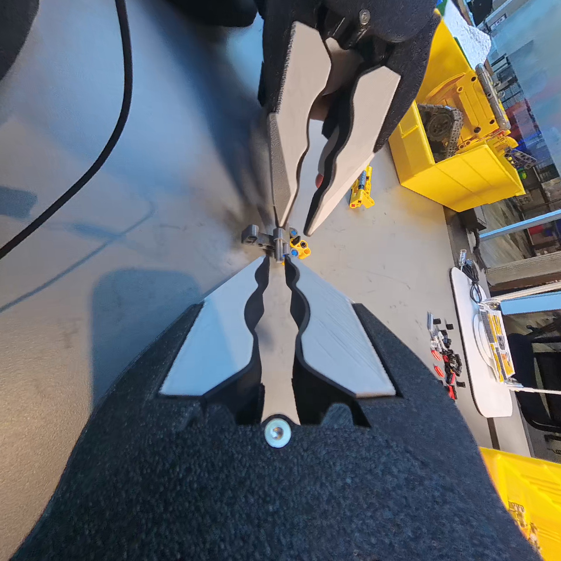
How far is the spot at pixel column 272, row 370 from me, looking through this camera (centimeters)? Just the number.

15.2

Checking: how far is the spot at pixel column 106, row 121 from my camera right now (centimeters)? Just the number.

12.9

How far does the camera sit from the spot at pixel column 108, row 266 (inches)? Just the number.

4.5

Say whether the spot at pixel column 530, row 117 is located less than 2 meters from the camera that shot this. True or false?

False

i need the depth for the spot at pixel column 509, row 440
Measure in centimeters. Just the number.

36.5

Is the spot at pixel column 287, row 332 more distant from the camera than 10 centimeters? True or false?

True

